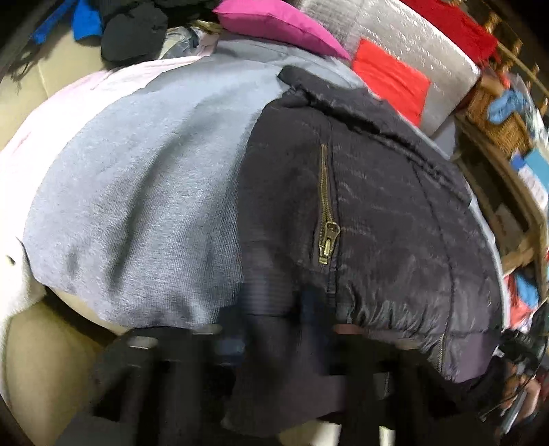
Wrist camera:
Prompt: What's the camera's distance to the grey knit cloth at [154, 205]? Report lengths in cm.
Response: 13.0

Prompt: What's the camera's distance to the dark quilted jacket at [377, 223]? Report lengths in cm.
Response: 16.6

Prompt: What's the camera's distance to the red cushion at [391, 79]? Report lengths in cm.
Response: 61.9

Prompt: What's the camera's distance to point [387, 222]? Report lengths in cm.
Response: 17.1

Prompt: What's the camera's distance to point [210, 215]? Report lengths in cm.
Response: 13.9

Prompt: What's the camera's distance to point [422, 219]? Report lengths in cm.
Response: 19.7

